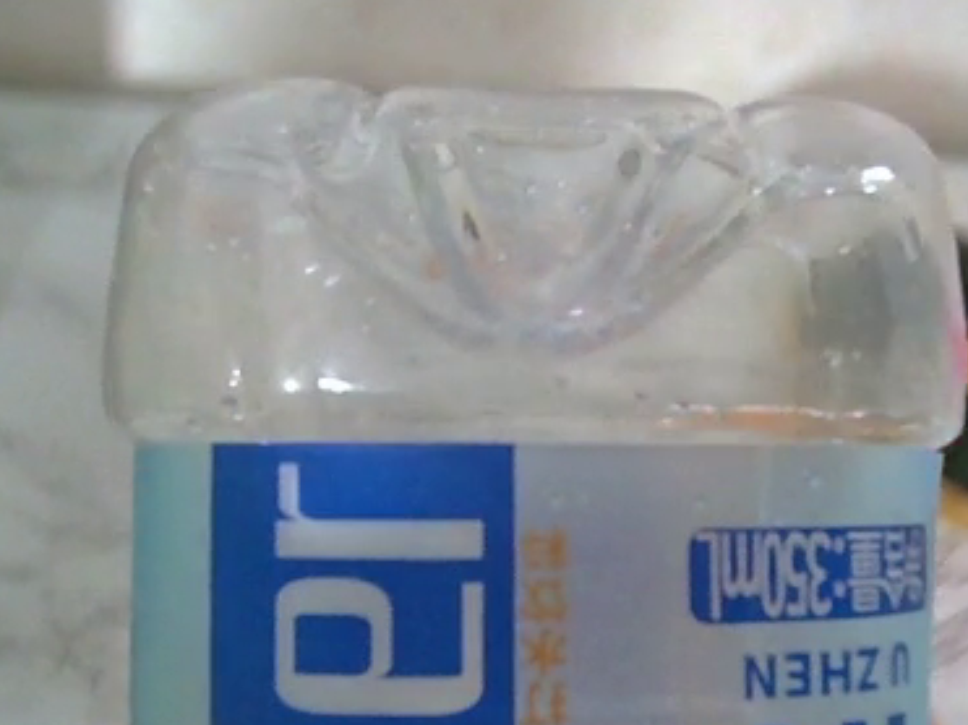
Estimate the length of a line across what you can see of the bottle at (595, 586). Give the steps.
Actual size ≈ 5.1 cm
Opposite edges: (134, 586), (930, 586)
Size in the image = 930 - 134 = 796 px
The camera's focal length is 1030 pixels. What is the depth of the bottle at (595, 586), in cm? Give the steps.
Distance from the camera = focal length * actual size / size in the image = 1030 * 5.1 / 796 = 6.6 cm
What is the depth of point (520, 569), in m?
0.060
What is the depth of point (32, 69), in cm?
39.6
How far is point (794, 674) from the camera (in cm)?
6.1
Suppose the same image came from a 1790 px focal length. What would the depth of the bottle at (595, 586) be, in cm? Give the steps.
Distance from the camera = focal length * actual size / size in the image = 1790 * 5.1 / 796 = 11.5 cm
